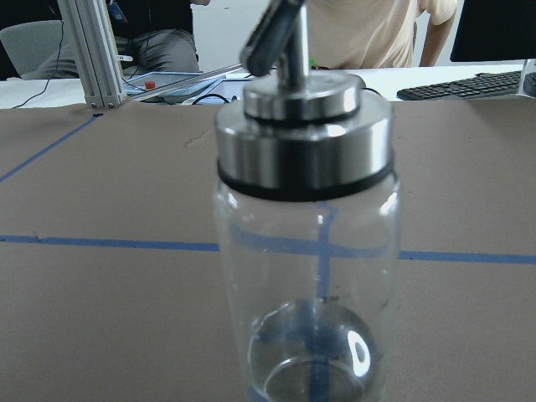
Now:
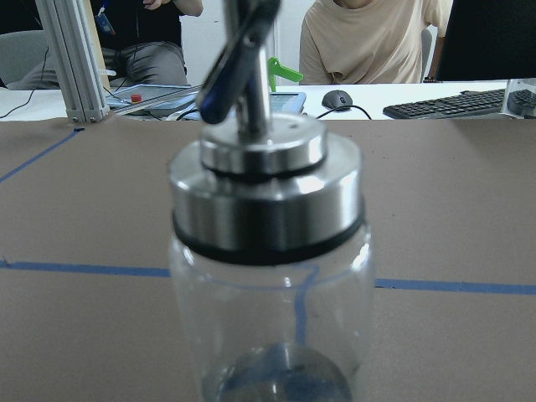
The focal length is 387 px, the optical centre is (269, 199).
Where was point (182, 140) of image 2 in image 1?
[198, 123]
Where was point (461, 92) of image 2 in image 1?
[477, 74]
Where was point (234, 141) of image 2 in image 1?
[275, 92]
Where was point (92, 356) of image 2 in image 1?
[124, 320]
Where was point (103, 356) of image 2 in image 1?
[134, 320]
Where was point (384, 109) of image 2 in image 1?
[398, 92]
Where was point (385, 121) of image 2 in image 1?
[401, 103]
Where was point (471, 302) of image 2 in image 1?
[487, 272]
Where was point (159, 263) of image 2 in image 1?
[182, 237]
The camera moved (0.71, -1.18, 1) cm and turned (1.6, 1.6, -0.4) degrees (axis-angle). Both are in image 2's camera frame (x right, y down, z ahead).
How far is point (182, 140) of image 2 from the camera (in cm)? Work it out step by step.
Same point in image 1: (198, 123)
Lens distortion: small
Without the rotation = (198, 123) rotated by (-1.6, -1.6, 0.4) degrees = (188, 133)
Parallax in y = 133 − 140 = -7 px, too small to triangulate
Estimated depth ≈ 59.2 cm
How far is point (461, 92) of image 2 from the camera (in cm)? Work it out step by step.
Same point in image 1: (477, 74)
Lens distortion: small
Without the rotation = (477, 74) rotated by (-1.6, -1.6, 0.4) degrees = (462, 89)
Parallax in y = 89 − 92 = -3 px, too small to triangulate
Estimated depth ≈ 107.6 cm
